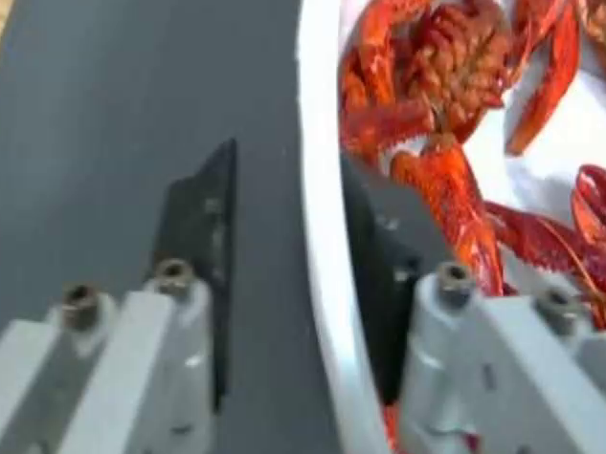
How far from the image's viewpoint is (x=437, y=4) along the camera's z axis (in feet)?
0.570

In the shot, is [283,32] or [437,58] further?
[283,32]

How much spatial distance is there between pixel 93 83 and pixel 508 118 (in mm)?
158

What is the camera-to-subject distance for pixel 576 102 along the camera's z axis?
0.637 feet

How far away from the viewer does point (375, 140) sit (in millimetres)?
151

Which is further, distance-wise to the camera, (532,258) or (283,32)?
(283,32)

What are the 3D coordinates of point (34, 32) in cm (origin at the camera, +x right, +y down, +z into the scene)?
(-10.2, -5.6, 16.1)

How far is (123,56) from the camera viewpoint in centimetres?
16.9

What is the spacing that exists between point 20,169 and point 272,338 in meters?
0.100

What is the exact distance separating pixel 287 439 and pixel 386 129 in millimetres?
84

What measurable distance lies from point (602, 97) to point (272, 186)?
13.6cm

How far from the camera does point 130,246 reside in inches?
6.17

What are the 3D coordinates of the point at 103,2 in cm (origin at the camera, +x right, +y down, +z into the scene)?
(-7.9, -6.7, 17.1)

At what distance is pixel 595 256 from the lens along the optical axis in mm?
167

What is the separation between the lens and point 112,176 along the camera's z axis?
0.523 feet

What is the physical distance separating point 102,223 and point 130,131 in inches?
1.11

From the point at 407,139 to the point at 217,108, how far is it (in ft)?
0.236

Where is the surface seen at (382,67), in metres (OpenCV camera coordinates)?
(0.027, -0.042, 0.162)

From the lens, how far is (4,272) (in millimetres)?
143

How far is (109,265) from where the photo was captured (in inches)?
6.04
